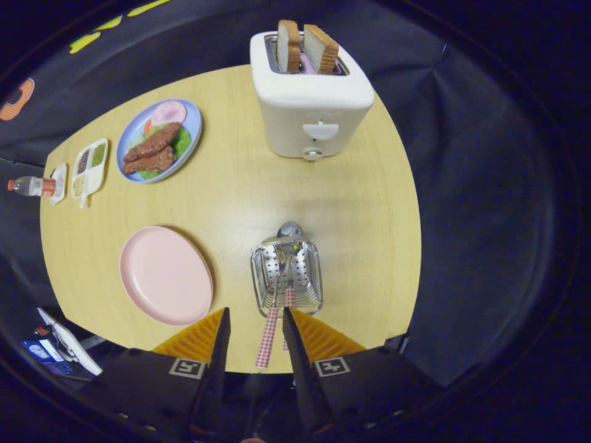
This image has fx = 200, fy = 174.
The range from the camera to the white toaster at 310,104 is 6.2 in.
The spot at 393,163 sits 13.3 in from the camera.
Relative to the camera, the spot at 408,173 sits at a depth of 13.4 in.
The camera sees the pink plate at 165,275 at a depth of 11.4 in.
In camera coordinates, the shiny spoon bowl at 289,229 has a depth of 12.1 in.
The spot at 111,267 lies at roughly 11.0 in from the camera.
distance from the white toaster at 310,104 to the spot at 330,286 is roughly 11.7 in
